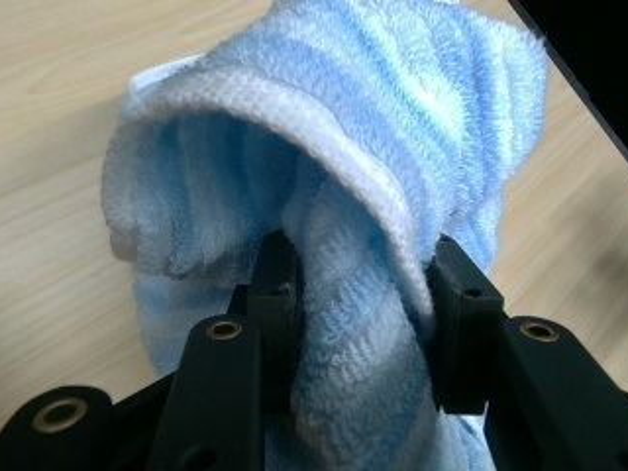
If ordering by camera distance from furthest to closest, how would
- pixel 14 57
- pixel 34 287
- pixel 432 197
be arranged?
1. pixel 14 57
2. pixel 34 287
3. pixel 432 197

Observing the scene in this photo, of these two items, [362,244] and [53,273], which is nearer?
[362,244]

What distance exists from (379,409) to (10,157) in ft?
0.803

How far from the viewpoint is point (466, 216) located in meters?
0.108

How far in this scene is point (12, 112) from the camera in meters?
0.236

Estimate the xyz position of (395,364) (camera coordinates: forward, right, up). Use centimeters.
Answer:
(7.7, 1.5, -2.3)

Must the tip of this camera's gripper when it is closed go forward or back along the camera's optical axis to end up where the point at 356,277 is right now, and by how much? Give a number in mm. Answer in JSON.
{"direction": "back", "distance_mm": 33}

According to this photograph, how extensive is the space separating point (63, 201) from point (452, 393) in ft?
0.750

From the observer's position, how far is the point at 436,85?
3.53 inches

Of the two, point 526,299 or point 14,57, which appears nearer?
point 14,57

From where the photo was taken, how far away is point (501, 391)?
0.072 m

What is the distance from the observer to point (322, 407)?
74mm

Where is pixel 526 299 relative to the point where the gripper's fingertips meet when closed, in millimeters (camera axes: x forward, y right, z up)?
(208, 151, -41)

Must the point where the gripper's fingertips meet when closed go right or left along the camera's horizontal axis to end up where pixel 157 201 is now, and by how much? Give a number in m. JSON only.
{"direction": "left", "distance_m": 0.044}

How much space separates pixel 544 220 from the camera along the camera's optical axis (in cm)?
35.1

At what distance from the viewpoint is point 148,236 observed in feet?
0.307

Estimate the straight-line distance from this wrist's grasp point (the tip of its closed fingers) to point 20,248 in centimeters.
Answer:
19.5

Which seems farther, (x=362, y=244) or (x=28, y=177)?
(x=28, y=177)

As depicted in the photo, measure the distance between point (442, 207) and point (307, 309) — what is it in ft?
0.116

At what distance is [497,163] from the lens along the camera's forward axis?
97 mm

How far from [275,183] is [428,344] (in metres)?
0.047

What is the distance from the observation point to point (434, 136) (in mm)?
87

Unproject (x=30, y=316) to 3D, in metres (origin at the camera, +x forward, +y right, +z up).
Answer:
(0.214, -0.143, -0.041)

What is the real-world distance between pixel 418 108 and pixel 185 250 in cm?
5.9

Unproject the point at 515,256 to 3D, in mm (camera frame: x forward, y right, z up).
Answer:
(329, 157, -16)

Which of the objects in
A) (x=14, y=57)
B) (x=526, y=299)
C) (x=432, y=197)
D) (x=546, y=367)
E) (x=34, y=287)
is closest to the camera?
(x=546, y=367)

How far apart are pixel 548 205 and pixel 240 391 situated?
36.8 cm
